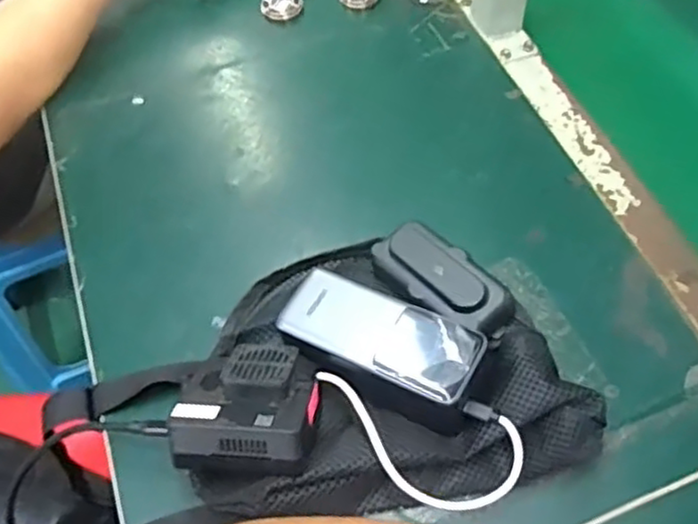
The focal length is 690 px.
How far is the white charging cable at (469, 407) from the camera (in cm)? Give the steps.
Opposite edges: (317, 380), (509, 419)
Physical size ≈ 11.7 cm
Apparent size = √((509 − 317)² + (419 − 380)²) = 196 px
Distance = focal length × physical size / apparent size = 690 × 11.7 / 196 = 41.2 cm
